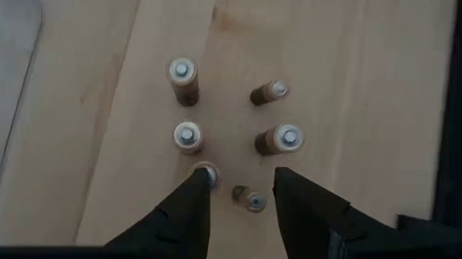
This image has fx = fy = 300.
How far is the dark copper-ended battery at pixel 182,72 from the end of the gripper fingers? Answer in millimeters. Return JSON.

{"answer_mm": 53}

